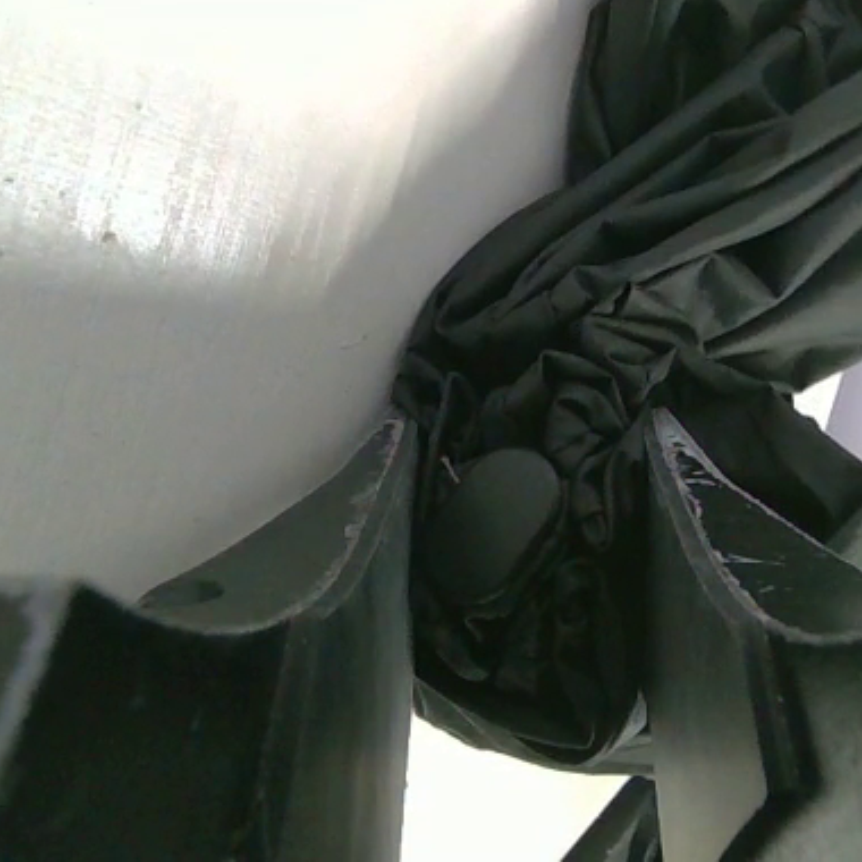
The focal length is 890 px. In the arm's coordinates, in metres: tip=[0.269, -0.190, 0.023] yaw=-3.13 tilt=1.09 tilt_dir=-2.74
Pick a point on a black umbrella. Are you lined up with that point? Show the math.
Black umbrella: at (804, 171)
Going straight down, the gripper lands at: (536, 429)
Error right in the picture ≈ 0.061 m
Error up in the picture ≈ 0.029 m
Picture right, in the arm's axes = (cos(yaw), sin(yaw)) = (cos(-3.13), sin(-3.13)) = (-1.000, -0.012)
Picture up, in the arm's axes = (-sin(yaw), cos(yaw)) = (0.012, -1.000)
Move = error right × picture right + error up × picture up = 0.061 × (-1.000, -0.012) + 0.029 × (0.012, -1.000) = (-0.061, -0.030) m
Target = tip + move = (0.269, -0.190) + (-0.061, -0.030) = (0.208, -0.220) m
Distance to move = √((-0.061)² + (-0.030)²) = 0.068 m
Lined up (within 0.02 m)? 0.068 ≥ 0.02, so no
